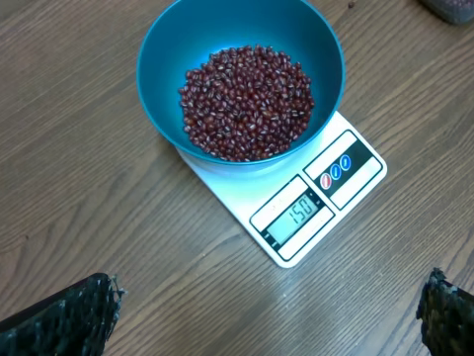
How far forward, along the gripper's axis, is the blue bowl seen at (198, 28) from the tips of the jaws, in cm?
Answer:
In the gripper's forward direction, the gap from the tips to the blue bowl seen at (198, 28) measures 25.8 cm.
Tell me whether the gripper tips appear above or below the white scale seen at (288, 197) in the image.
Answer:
In the image, the gripper tips are below the white scale seen at (288, 197).
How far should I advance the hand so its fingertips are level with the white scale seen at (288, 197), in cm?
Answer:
The remaining forward travel before the fingers are even with the white scale seen at (288, 197) is 20.1 cm.
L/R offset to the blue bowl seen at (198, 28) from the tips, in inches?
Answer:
The lateral shift required before the jaws line up with the blue bowl seen at (198, 28) is 2.7 in left.
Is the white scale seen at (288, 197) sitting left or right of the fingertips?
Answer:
Horizontally, the white scale seen at (288, 197) is offset from the gripper to the right.
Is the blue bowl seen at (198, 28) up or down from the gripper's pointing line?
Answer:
To aim directly at the blue bowl seen at (198, 28), the end effector must shift, in its own frame, up.
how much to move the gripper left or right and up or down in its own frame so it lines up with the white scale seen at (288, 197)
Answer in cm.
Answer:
In the gripper's own frame, pointing the fingers straight at the white scale seen at (288, 197) calls for a shift of 1.6 cm right and 8.1 cm down.
